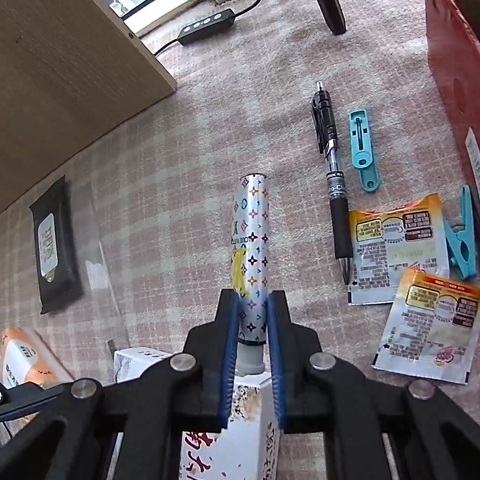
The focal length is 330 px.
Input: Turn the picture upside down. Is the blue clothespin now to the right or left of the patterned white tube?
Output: left
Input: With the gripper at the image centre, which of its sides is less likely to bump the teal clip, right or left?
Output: left
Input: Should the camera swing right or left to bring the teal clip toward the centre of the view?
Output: right
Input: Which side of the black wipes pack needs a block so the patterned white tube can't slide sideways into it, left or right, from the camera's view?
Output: right
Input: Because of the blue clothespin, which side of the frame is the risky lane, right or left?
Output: right
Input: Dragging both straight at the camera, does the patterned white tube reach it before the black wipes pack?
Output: yes
